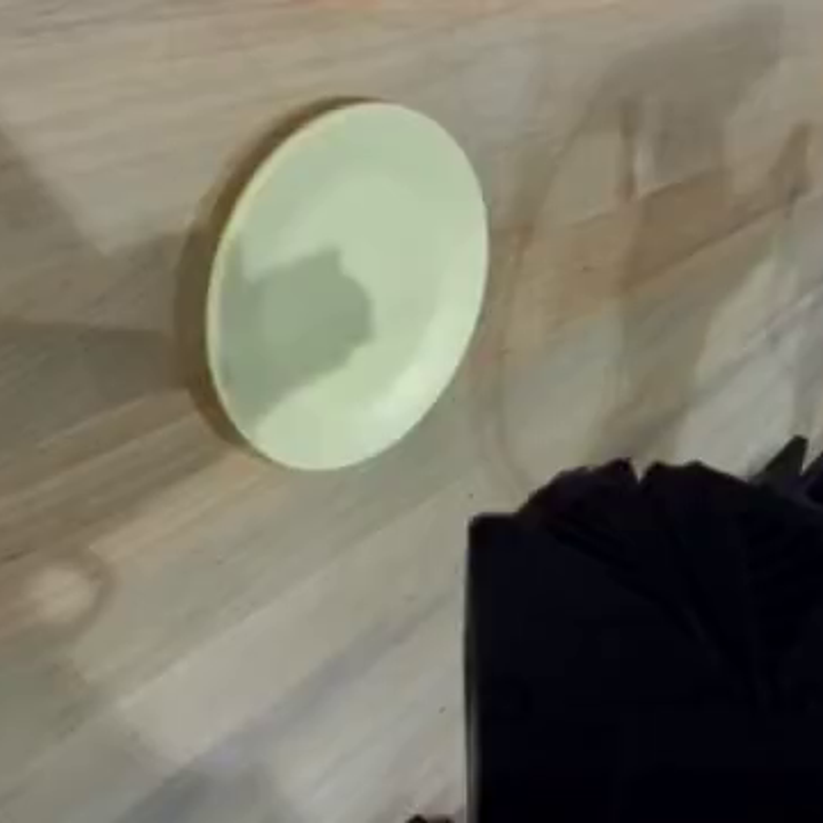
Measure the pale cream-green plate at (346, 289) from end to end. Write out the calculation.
Real size ~ 11.5 cm
Edge pixels: (338, 101), (338, 469)
Size in the image = 469 - 101 = 368 px
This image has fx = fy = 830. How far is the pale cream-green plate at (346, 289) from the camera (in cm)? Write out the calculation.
Depth = focal length * real size / size in the image = 830 * 11.5 / 368 = 25.9 cm
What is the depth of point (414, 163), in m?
0.261
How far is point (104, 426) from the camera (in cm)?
21.5
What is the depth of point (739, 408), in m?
0.600
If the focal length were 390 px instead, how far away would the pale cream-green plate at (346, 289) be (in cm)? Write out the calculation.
Depth = focal length * real size / size in the image = 390 * 11.5 / 368 = 12.2 cm
